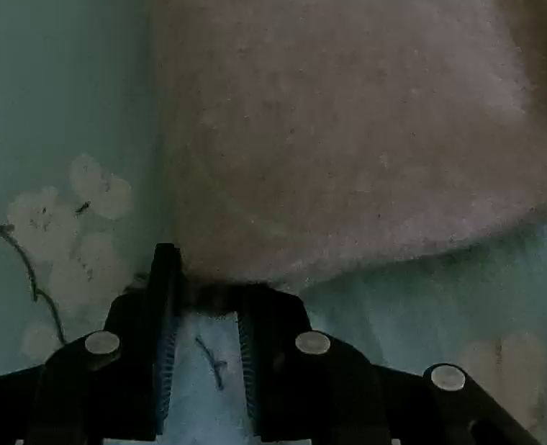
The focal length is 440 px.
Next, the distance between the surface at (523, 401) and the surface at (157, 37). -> 18.3 centimeters
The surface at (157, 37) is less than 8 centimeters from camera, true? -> no
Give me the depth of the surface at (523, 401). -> 13.0 centimeters
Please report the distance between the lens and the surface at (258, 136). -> 12.0 centimeters
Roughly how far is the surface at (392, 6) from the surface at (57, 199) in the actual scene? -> 14.3 centimeters
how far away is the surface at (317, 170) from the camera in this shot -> 11.8 centimeters
